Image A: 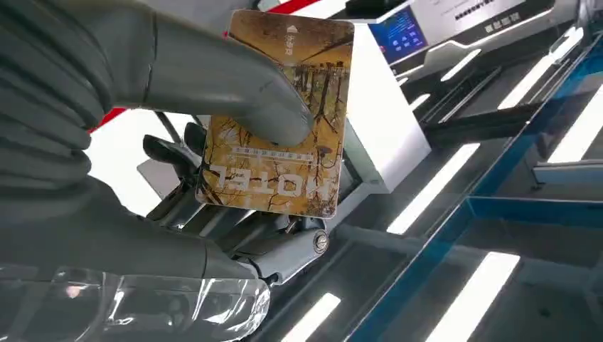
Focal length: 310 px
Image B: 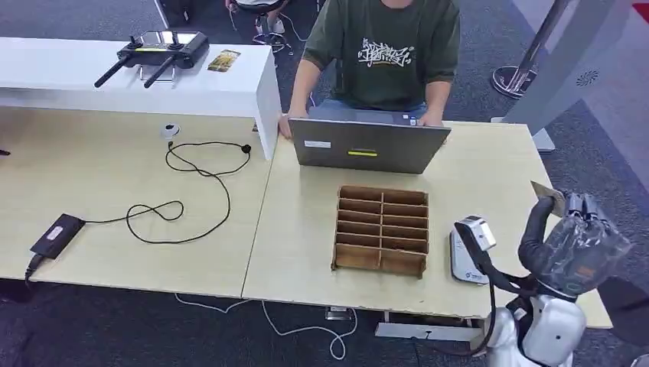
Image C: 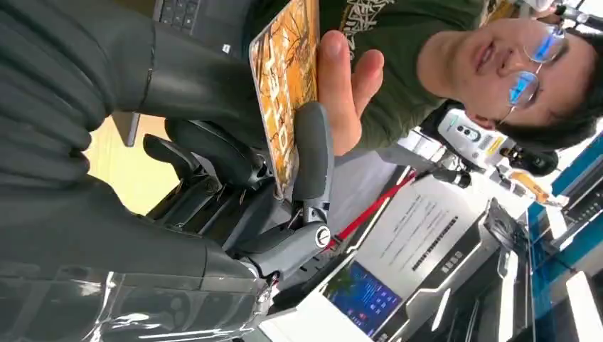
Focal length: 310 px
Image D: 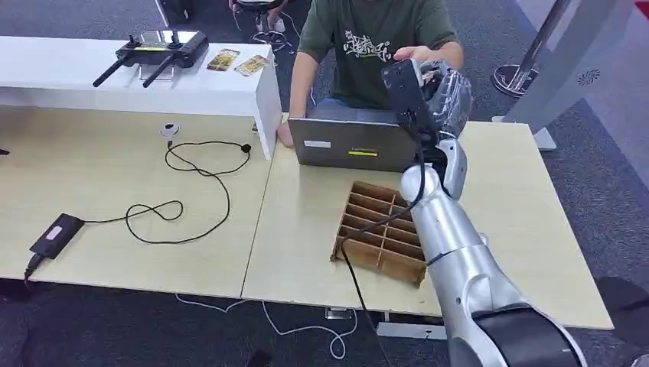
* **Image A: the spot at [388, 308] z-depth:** 2.1 meters
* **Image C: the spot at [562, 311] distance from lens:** 3.0 meters
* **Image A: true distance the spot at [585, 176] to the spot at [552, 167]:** 0.2 meters
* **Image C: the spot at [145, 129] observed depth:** 0.5 meters
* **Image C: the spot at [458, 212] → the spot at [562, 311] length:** 3.6 meters
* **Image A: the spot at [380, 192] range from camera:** 3.9 meters
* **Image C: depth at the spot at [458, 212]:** 6.4 meters
